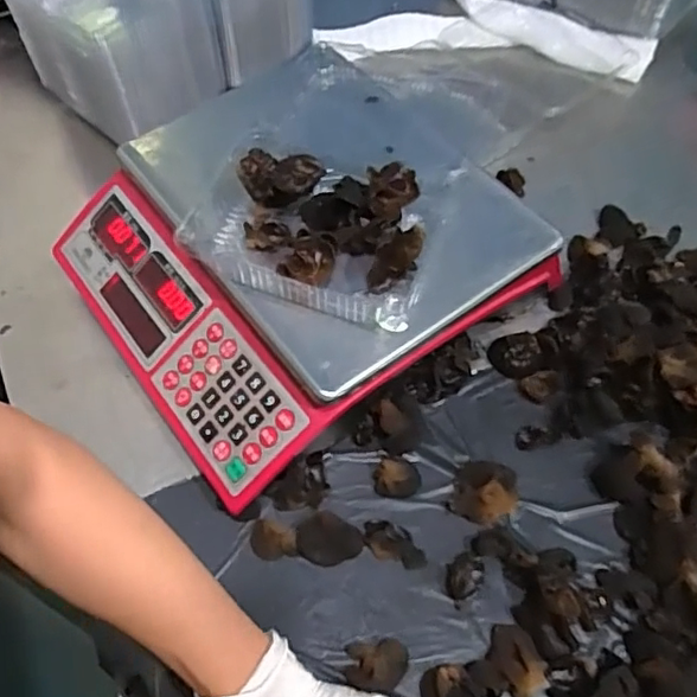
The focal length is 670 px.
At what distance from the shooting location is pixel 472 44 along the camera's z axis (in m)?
0.768

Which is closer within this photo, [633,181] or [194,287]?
[194,287]

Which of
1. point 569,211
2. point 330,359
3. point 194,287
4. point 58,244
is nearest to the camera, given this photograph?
point 330,359

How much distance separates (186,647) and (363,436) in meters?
0.211

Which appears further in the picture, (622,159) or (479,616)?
(622,159)

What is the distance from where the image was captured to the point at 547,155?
68.8 cm

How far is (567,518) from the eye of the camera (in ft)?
1.642

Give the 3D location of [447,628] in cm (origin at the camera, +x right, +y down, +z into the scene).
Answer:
(6.5, 18.9, 46.1)

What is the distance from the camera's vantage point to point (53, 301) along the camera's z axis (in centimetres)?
58.6

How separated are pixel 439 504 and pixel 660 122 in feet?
1.572

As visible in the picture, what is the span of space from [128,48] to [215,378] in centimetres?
32.2

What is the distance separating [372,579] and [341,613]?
0.105 ft

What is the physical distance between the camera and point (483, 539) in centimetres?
48.5

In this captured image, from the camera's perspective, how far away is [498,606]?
468mm

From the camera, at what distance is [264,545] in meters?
0.485

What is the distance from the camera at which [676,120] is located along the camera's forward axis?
0.716 meters

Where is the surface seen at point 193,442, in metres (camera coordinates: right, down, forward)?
(-0.115, 0.069, 0.485)

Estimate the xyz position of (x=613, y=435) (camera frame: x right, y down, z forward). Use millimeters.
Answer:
(202, 67, 538)

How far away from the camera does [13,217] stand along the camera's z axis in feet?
2.102

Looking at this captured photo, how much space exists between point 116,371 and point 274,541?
0.637 feet

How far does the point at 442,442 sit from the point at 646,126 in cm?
42.3

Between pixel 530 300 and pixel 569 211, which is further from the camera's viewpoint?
pixel 569 211

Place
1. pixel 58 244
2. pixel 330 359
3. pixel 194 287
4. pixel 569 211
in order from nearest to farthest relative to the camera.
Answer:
1. pixel 330 359
2. pixel 194 287
3. pixel 58 244
4. pixel 569 211
